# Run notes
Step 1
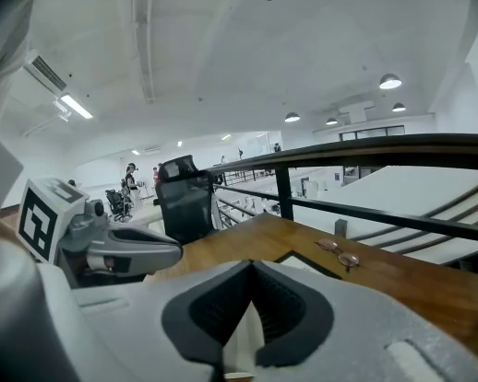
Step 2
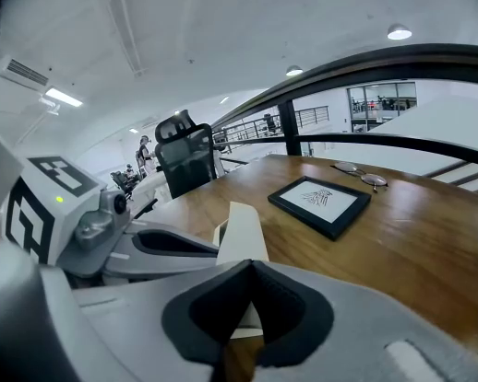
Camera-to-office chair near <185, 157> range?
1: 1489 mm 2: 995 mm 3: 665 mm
2: 995 mm
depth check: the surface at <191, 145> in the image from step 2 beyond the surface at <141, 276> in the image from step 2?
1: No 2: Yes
2: Yes
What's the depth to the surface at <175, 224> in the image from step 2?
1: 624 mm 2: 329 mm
2: 329 mm
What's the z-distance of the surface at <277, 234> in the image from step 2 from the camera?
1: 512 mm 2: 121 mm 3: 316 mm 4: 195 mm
4: 195 mm
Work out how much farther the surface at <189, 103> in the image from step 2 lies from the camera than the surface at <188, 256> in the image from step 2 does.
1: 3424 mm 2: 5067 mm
1: 3424 mm
